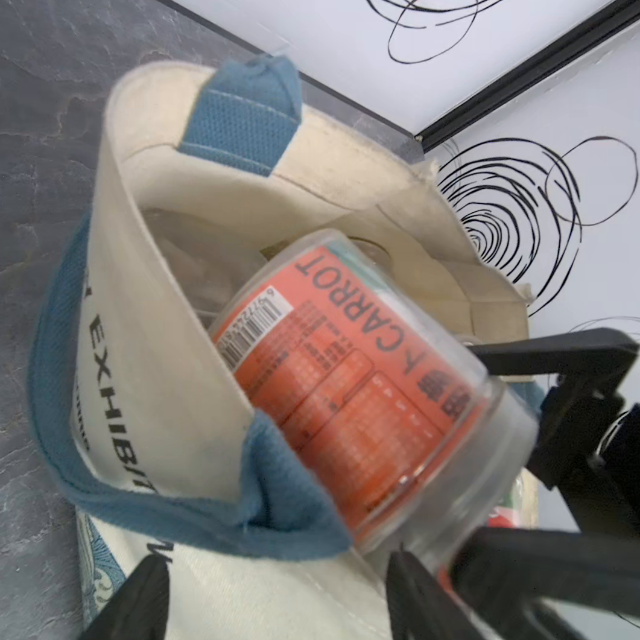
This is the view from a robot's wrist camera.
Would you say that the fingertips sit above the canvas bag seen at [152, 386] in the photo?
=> No.
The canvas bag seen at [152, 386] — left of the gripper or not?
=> Yes
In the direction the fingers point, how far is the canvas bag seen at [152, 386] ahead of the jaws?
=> About 1.3 inches.
